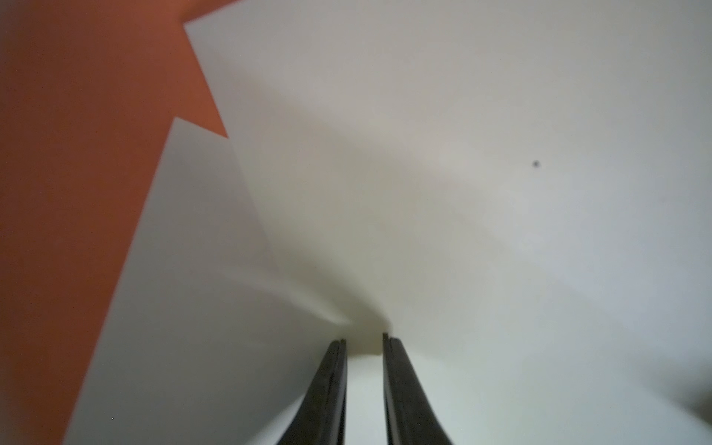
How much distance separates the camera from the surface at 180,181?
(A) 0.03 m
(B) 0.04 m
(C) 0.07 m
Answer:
(C)
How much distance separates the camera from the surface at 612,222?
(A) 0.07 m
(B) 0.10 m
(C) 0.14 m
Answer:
(B)
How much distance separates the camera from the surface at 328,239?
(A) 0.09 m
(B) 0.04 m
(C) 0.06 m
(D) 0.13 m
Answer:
(A)
